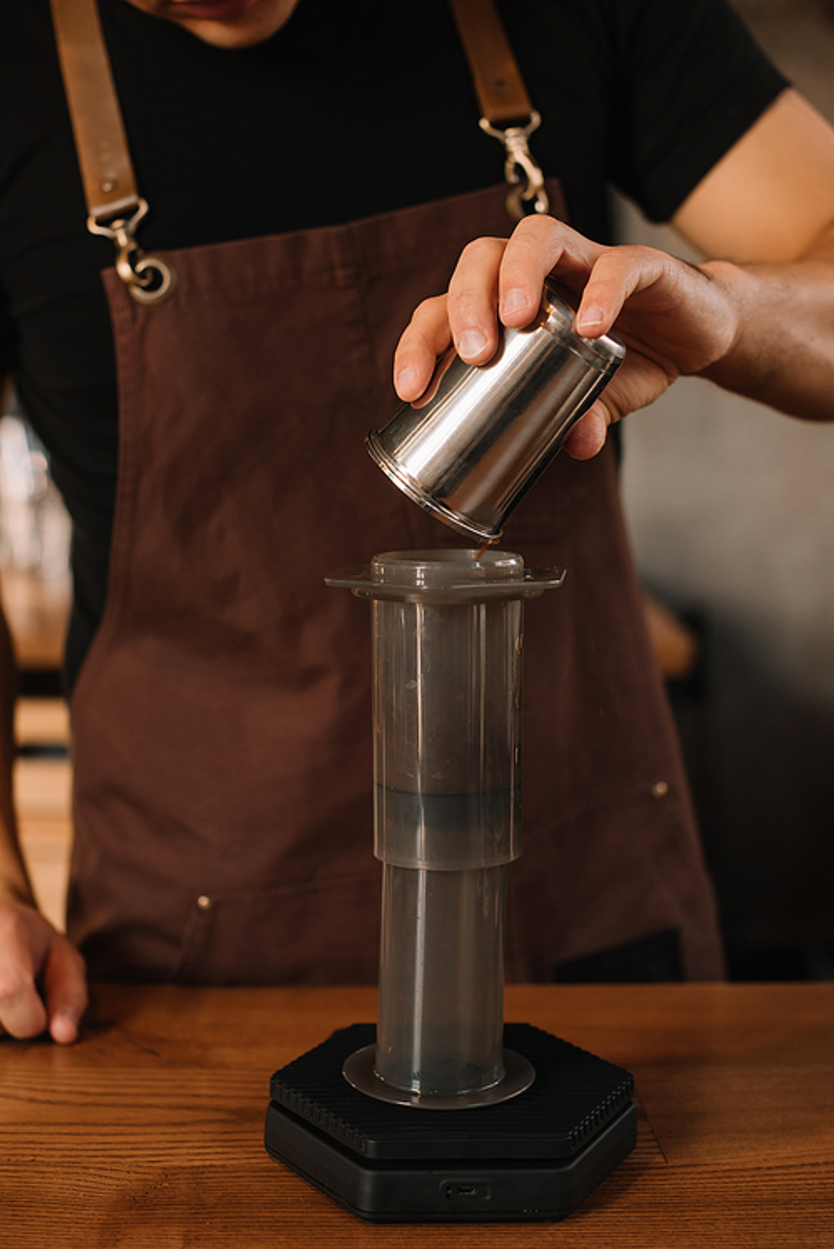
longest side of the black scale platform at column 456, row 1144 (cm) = 15
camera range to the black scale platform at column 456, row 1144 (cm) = 68
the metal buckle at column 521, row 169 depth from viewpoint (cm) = 97
